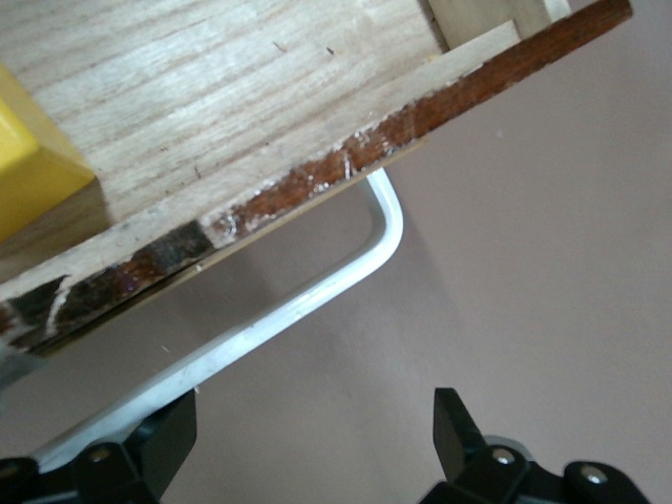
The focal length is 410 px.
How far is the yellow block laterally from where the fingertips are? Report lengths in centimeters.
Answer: Left by 6.6 cm.
